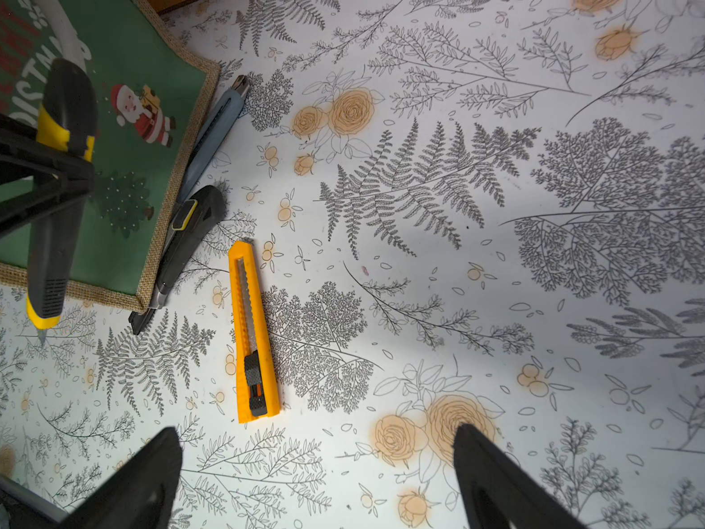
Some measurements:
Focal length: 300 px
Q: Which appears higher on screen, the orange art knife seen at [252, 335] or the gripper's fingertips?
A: the orange art knife seen at [252, 335]
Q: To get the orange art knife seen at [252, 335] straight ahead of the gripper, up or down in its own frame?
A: down
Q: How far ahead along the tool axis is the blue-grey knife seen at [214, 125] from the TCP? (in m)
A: 0.265
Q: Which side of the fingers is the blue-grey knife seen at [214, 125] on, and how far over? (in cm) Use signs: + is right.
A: -10.1
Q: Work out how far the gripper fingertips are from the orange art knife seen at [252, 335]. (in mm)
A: 164
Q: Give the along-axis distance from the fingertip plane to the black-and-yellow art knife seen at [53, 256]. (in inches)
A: 3.1
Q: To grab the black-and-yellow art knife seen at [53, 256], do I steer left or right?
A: left
